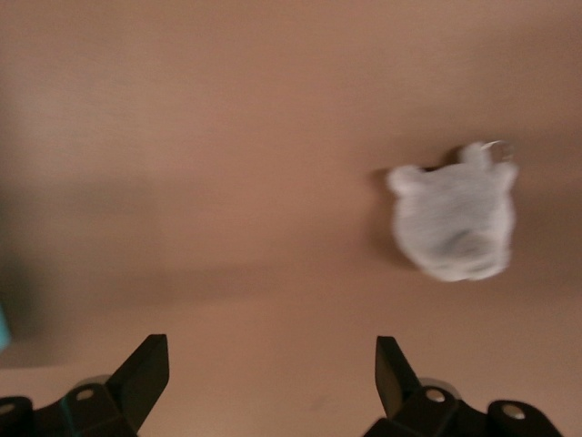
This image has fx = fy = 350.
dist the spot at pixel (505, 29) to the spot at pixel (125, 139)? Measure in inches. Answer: 12.7in.
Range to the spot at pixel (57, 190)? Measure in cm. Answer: 31.1cm.
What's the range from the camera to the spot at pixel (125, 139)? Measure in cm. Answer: 30.0cm.
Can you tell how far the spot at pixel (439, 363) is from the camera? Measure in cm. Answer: 35.2cm.
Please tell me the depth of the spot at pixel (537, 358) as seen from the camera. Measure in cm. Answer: 35.0cm.
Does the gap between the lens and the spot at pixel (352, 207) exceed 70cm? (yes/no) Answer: No.
